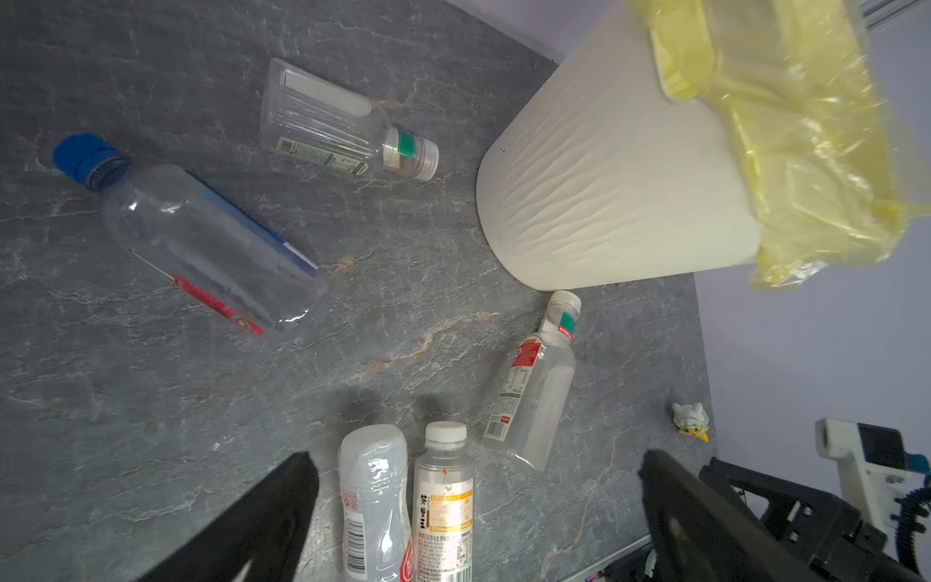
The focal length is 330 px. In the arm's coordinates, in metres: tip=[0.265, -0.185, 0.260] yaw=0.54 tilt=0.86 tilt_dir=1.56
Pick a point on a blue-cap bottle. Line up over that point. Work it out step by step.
Blue-cap bottle: at (201, 241)
Where the gripper would land: (325, 406)
Error right in the picture ≈ -0.097 m
Error up in the picture ≈ 0.109 m
Picture right, in the arm's axes = (cos(yaw), sin(yaw)) = (cos(0.54), sin(0.54)) = (0.858, 0.514)
Picture up, in the arm's axes = (-sin(yaw), cos(yaw)) = (-0.514, 0.858)
Move = error right * picture right + error up * picture up = -0.097 * (0.858, 0.514) + 0.109 * (-0.514, 0.858) = (-0.139, 0.044) m
Target = tip + move = (0.265, -0.185) + (-0.139, 0.044) = (0.126, -0.141) m
Distance to move = sqrt((-0.139)^2 + 0.044^2) = 0.146 m
Lined up to begin with (within 0.02 m)? 0.146 >= 0.02, so no
